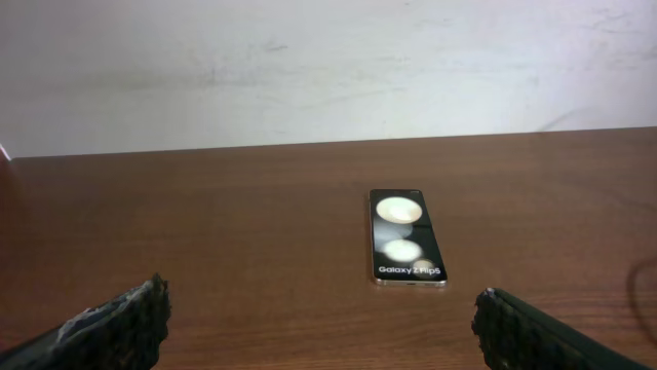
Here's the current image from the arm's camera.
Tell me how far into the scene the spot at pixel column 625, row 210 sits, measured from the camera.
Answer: The camera is 41.3 centimetres from the spot at pixel column 625, row 210.
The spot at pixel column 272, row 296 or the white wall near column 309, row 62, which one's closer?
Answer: The spot at pixel column 272, row 296 is in front.
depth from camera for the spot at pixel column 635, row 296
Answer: I'd estimate 29.9 centimetres.
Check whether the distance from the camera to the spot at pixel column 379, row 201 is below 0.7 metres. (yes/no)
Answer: Yes
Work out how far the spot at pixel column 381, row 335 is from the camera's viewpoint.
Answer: 27.4 centimetres from the camera.
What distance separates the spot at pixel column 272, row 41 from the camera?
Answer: About 53.4 centimetres.
